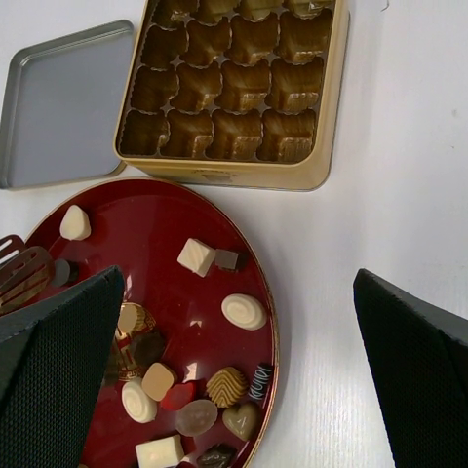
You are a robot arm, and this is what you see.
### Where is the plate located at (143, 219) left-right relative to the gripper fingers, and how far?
About 10 cm left, I think.

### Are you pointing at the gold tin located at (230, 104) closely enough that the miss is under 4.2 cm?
no

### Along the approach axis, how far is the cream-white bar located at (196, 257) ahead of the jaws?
11 cm in the pointing direction.

